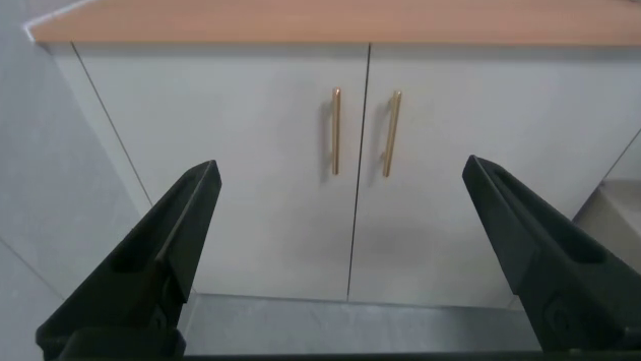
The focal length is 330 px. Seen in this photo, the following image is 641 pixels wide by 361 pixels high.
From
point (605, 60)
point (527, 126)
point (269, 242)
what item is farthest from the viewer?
point (269, 242)

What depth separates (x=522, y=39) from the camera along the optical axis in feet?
1.17

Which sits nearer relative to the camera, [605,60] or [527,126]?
[605,60]

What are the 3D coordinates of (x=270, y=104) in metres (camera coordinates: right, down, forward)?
(-0.067, -0.101, 0.437)

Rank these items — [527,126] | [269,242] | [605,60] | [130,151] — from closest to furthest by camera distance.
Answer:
[605,60]
[527,126]
[130,151]
[269,242]

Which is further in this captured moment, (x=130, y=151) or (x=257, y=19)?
(x=130, y=151)

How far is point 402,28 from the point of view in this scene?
36.4 centimetres

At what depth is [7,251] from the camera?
14.83 inches

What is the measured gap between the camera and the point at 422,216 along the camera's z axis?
56.6cm

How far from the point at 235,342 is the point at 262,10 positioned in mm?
731

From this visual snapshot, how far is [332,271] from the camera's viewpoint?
0.70 meters

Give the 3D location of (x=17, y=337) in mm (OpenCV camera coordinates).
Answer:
(-369, 191, 390)

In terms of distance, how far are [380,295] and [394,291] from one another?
0.118 ft

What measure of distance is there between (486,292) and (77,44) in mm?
844

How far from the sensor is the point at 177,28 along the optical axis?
1.238ft

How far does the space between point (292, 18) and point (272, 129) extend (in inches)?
5.69

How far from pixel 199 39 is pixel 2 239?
32.4 cm

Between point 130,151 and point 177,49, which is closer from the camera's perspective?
point 177,49

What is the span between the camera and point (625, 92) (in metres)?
0.40

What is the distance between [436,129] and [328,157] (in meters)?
0.15

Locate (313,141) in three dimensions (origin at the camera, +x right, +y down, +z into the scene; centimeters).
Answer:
(-1.1, -5.5, 47.4)

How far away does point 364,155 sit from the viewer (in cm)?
48.6

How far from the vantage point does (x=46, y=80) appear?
412 millimetres
